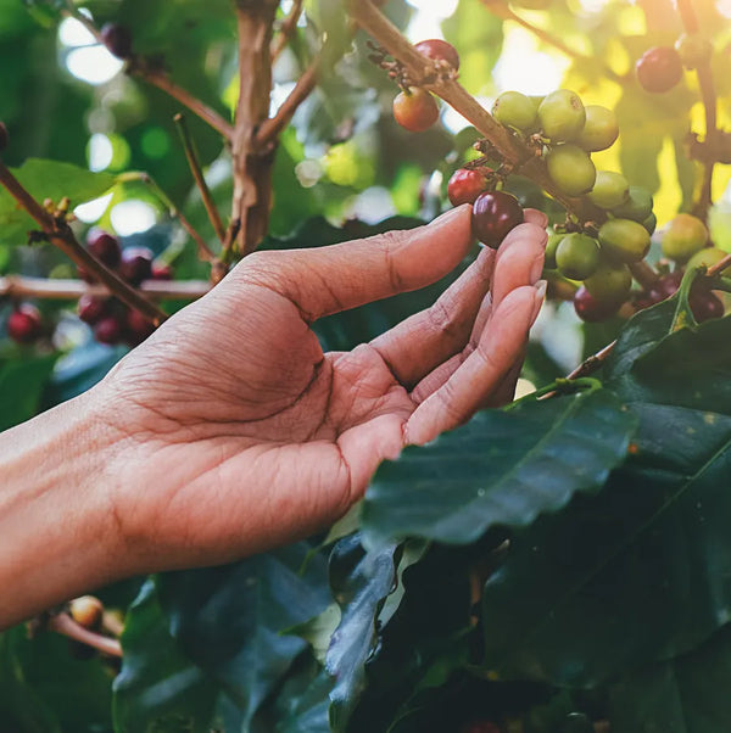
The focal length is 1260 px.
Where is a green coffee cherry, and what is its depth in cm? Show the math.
Position in the image: (624, 240)
Edge pixels: (600, 230), (648, 250)
Size in pixels = √((648 − 600)² + (250 − 230)²) = 52 px
Physical size ≈ 1.7 cm
Distance = focal length × physical size ÷ size in pixels = 1260 × 1.7 ÷ 52 = 41.2 cm
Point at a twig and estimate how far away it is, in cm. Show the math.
Position in the image: (200, 178)
Edge pixels: (177, 115), (223, 241)
Size in pixels = √((223 − 177)² + (241 − 115)²) = 134 px
Physical size ≈ 5.3 cm
Distance = focal length × physical size ÷ size in pixels = 1260 × 5.3 ÷ 134 = 49.8 cm
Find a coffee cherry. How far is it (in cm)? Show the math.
Position in the image: (495, 217)
Edge pixels: (481, 241), (508, 194)
Size in pixels = √((508 − 481)² + (241 − 194)²) = 54 px
Physical size ≈ 1.7 cm
Distance = focal length × physical size ÷ size in pixels = 1260 × 1.7 ÷ 54 = 39.7 cm
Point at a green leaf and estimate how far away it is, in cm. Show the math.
Position in the image: (498, 469)
Edge pixels: (362, 520), (632, 420)
Size in pixels = √((632 − 362)² + (520 − 420)²) = 288 px
Physical size ≈ 7.3 cm
Distance = focal length × physical size ÷ size in pixels = 1260 × 7.3 ÷ 288 = 31.9 cm
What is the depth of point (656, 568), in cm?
34.7
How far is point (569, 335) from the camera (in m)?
0.547
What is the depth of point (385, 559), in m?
0.380
